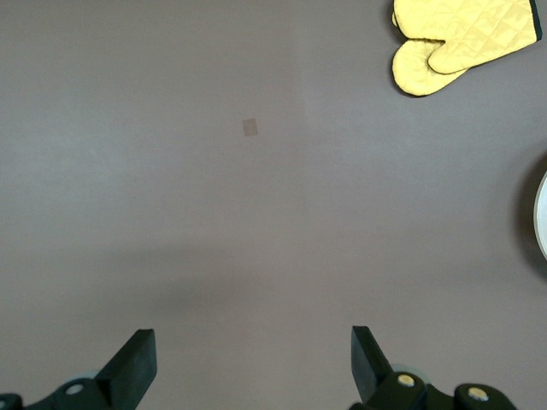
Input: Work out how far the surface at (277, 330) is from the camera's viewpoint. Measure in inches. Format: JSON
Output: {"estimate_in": 24.8}
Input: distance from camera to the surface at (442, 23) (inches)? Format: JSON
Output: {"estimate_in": 21.5}
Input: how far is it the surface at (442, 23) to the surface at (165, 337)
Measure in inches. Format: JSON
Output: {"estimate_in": 29.5}
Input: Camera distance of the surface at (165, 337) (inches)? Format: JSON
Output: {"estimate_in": 25.1}
